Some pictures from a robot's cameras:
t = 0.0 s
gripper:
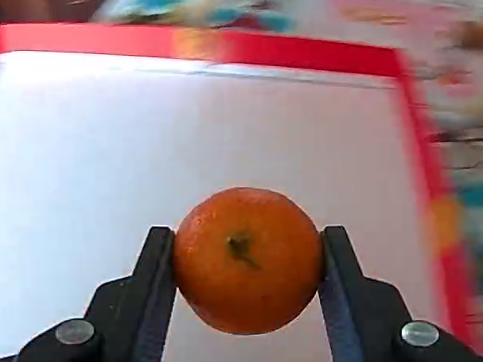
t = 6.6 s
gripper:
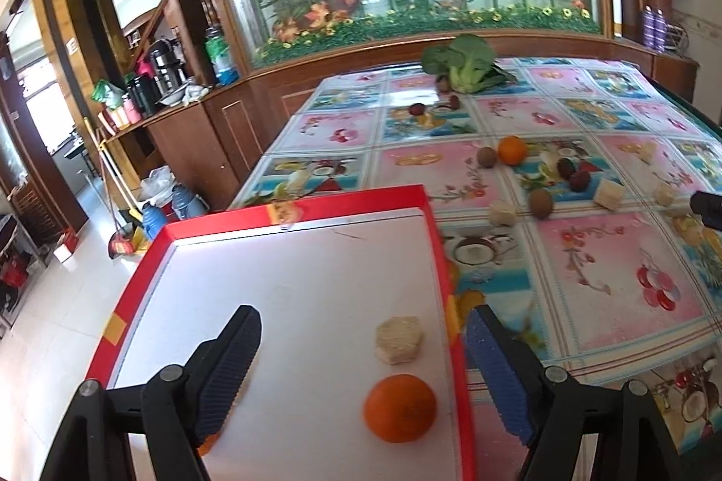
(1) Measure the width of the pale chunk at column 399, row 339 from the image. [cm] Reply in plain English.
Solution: The span of the pale chunk at column 399, row 339 from edge to edge is 2.5 centimeters.
